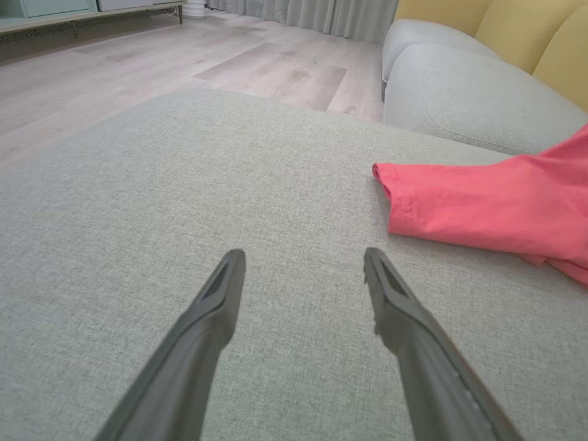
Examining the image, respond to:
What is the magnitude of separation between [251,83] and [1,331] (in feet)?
5.556

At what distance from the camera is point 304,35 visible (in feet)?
9.825

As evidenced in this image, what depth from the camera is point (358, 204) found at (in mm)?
255

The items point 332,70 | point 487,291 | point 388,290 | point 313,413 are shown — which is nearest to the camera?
point 388,290

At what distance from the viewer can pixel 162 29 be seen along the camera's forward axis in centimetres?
233.7

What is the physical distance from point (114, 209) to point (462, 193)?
27.4 centimetres

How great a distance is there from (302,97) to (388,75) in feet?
1.603

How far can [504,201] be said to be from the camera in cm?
23.8

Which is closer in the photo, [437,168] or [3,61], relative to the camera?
[437,168]

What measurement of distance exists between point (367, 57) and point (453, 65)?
1.912 metres

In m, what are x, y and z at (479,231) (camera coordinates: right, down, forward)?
(0.136, 0.008, 0.212)

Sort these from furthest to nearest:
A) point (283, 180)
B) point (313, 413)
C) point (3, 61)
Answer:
point (3, 61)
point (283, 180)
point (313, 413)

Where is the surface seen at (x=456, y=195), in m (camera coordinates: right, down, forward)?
(0.131, -0.020, 0.237)

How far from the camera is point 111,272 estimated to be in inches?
7.44

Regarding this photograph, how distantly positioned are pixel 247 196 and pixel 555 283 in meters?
0.249

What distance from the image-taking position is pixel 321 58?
7.670 ft

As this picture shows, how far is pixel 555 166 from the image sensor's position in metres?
0.303

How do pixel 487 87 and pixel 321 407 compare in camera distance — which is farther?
pixel 487 87

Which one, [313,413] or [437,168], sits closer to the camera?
[313,413]

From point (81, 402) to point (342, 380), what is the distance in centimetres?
13.3

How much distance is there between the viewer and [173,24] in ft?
8.324

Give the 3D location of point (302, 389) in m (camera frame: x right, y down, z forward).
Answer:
(0.004, 0.089, 0.152)

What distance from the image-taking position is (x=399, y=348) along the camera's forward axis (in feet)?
0.251
